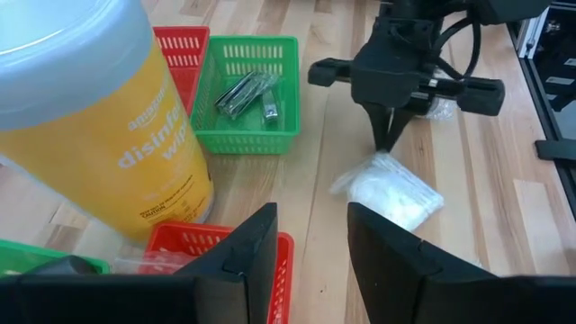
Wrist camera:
Q: Horizontally in the image, which side of the red basket at (171, 256) is the gripper on?
A: right
Q: Tell me whether the bag at (391, 191) is left or right of the green basket at (243, 135) in the image.
A: right
Q: Which direction on screen, down or up, brings the green basket at (243, 135) to the bag at (391, 191)?
A: down
Q: gripper goes 100 mm forward, fingertips short of the green basket at (243, 135)?
A: yes
Q: As seen in the frame, should the green basket at (243, 135) be carried up or down to reach the red basket at (171, 256)?
A: down
